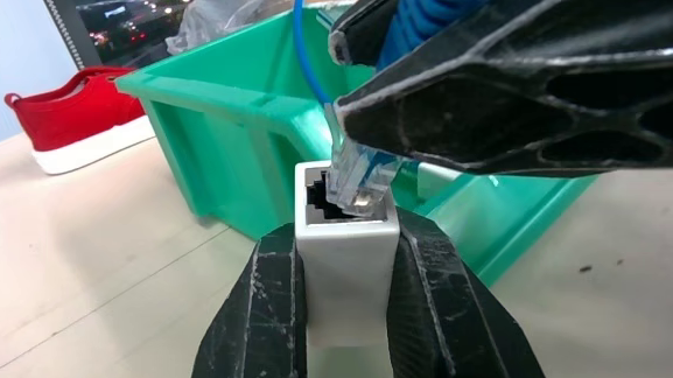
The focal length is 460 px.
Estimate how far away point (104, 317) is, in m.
0.203
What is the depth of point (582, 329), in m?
0.132
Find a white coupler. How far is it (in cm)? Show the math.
Position in the image: (346, 275)
Edge pixels: (300, 254), (394, 254)
Apparent size = 394 - 300 = 94 px
Physical size: about 1.6 cm
Distance = focal length * physical size / apparent size = 460 * 1.6 / 94 = 7.8 cm
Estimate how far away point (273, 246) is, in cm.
7.6
